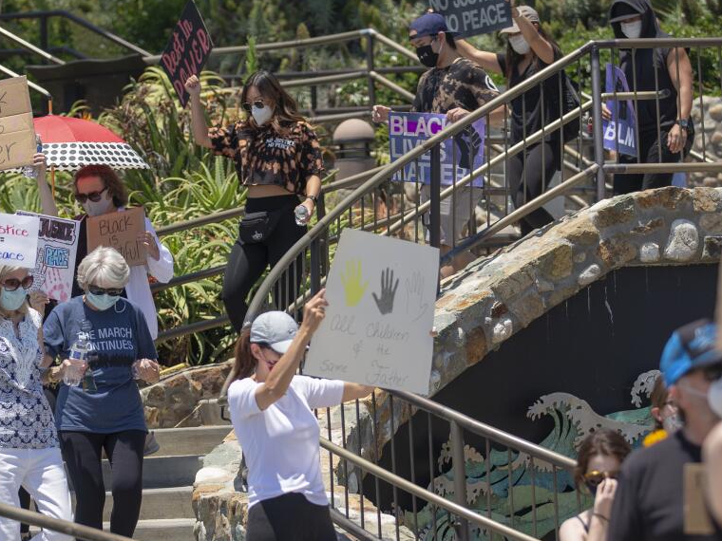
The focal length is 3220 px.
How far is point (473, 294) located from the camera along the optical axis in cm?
1889

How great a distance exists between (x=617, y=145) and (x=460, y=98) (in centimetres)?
115

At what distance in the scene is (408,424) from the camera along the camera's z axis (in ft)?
58.3

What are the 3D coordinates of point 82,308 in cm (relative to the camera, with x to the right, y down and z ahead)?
(-130, 18, 1493)

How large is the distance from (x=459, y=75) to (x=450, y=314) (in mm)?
2229

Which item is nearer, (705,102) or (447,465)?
(447,465)

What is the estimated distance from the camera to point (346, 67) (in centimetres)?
3728

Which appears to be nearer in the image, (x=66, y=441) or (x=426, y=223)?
(x=66, y=441)

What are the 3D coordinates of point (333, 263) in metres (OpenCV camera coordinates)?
(-0.10, -0.03, 12.45)

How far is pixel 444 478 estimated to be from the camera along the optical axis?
65.1ft

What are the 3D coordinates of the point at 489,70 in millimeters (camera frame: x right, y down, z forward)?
(888, -1380, 22191)

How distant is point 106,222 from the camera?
1710 cm

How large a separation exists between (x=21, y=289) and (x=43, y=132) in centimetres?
434

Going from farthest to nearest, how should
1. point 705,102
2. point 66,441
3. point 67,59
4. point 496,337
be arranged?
point 67,59, point 705,102, point 496,337, point 66,441

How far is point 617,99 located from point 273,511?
796 cm

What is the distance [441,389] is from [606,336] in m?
1.54

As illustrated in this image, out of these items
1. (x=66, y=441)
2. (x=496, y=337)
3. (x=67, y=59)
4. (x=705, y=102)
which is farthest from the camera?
(x=67, y=59)

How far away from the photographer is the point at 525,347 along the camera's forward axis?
19.6 m

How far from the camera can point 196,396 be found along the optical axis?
21.0 meters

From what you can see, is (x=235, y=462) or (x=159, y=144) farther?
(x=159, y=144)

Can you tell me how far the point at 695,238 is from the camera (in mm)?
19977

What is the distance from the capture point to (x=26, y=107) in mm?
16946

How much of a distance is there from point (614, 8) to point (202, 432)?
3.73m
